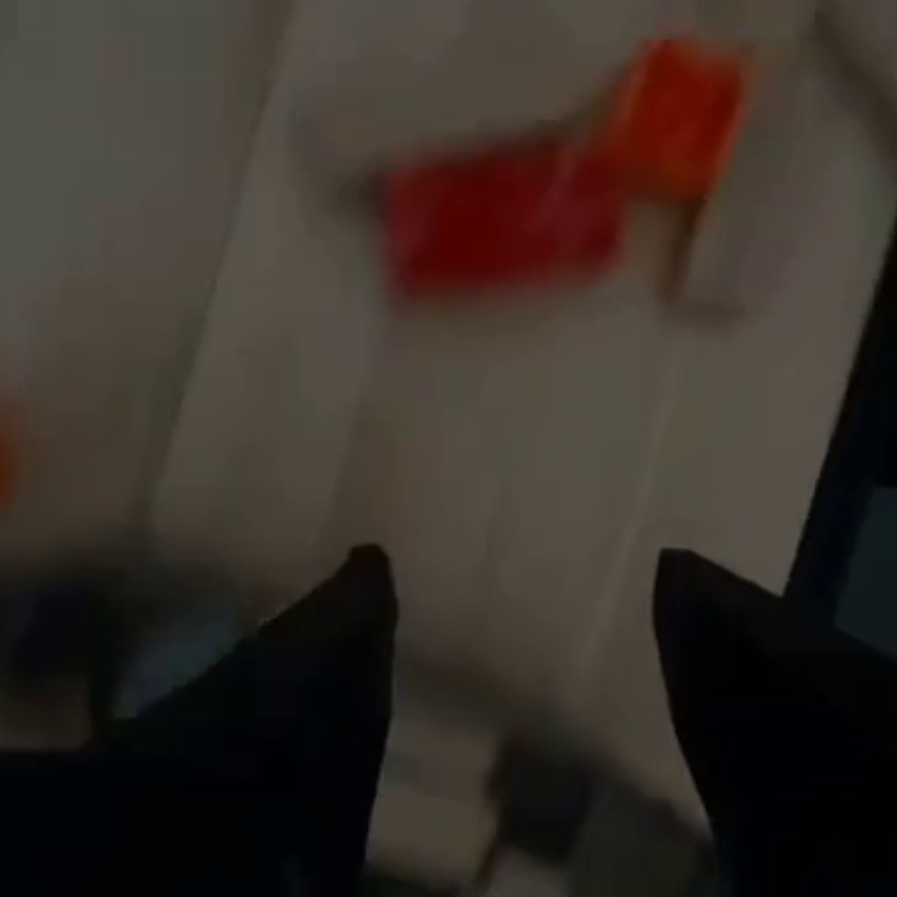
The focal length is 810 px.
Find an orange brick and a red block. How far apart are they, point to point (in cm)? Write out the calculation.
Orange brick: at (669, 128), depth ≈ 21.6 cm
Red block: at (502, 220), depth ≈ 20.9 cm
Offset in the image plane ≈ 5.3 cm
Depth offset = 21.6 - 20.9 = 0.7 cm
Distance = √(offset in the image plane² + depth offset²) = √(5.3² + 0.7²) = 5.3 cm
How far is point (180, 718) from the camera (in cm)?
6.2
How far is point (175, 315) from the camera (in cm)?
21.6
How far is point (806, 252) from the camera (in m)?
0.252
